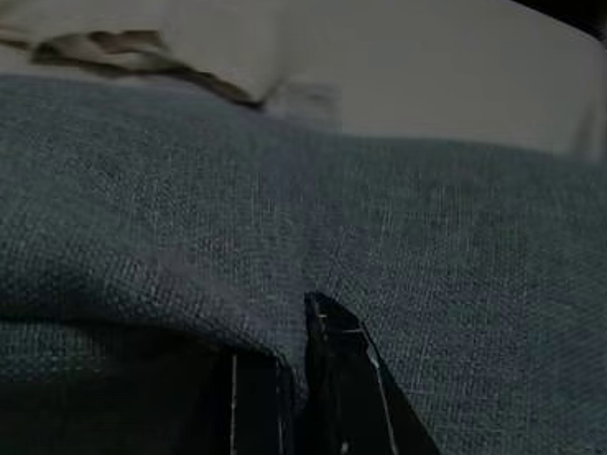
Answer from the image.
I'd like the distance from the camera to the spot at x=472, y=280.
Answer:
Maybe 5.1 inches.
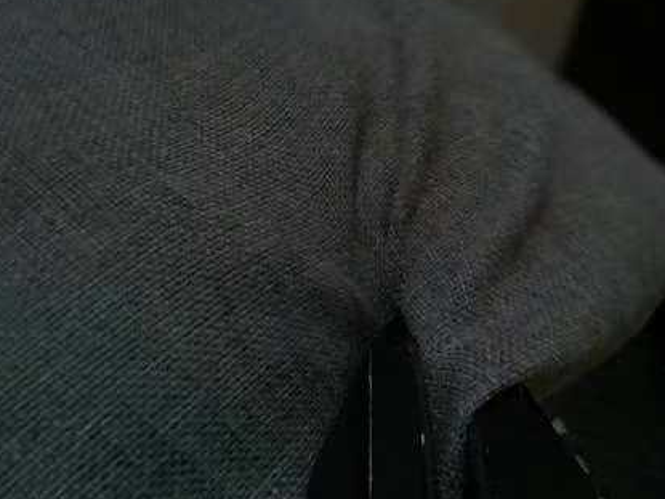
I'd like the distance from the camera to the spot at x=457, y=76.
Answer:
Maybe 5.3 inches.
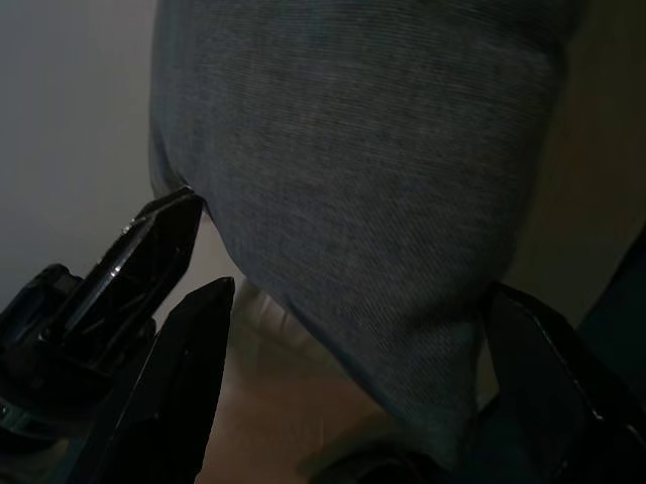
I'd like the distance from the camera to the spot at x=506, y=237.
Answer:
Maybe 3.6 inches.
